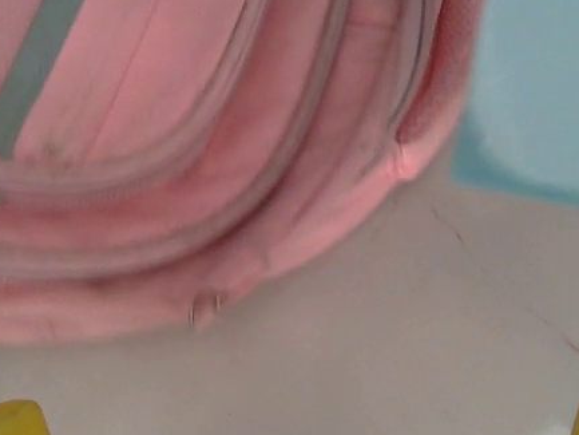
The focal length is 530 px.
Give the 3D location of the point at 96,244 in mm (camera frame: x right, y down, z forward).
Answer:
(-59, 8, 161)

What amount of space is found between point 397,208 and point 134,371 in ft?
0.463

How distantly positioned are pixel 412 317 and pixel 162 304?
12.5 cm

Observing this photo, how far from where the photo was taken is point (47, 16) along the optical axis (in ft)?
0.505

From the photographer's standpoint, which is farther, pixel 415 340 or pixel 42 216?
pixel 415 340

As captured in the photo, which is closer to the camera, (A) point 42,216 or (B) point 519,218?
(A) point 42,216

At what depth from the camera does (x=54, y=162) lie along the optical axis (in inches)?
5.69

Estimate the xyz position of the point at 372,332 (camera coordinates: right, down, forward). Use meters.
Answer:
(0.038, 0.052, 0.237)

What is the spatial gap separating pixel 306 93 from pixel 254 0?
0.115 ft

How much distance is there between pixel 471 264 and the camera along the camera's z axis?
0.247 metres

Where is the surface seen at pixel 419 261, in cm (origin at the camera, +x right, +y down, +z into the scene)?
(6.1, 2.1, 24.7)

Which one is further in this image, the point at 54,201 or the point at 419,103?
the point at 419,103

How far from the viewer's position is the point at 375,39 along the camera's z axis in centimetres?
21.1

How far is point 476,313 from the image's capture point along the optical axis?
241mm

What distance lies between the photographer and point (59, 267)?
15.7 centimetres

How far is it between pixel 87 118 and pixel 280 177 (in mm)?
63

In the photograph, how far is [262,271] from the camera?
0.532ft

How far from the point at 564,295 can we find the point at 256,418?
0.155m

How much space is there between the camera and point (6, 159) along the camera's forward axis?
0.142 metres

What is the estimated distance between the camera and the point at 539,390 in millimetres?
234

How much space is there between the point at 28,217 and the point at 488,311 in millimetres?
195
